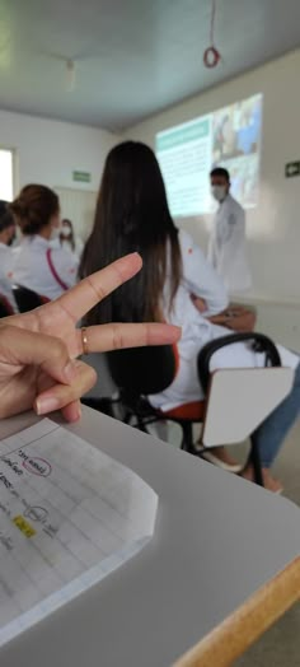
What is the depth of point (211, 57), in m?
3.49
